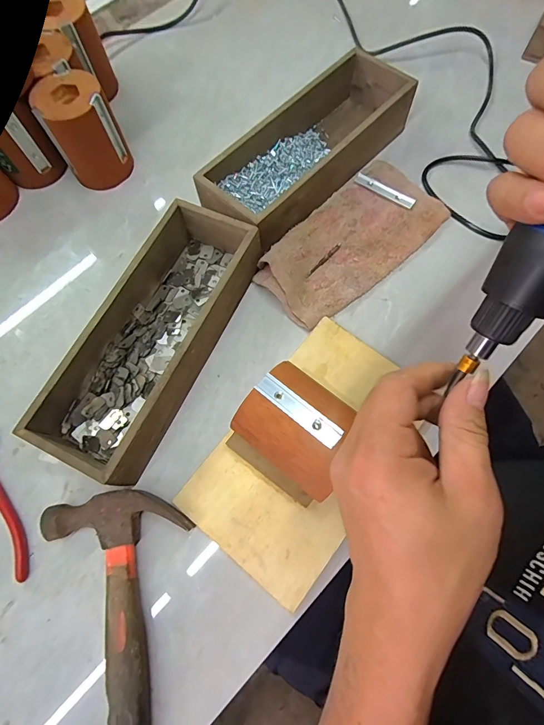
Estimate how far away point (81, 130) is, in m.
0.415
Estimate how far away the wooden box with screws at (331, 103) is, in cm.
45.0
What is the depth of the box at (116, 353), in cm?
37.9
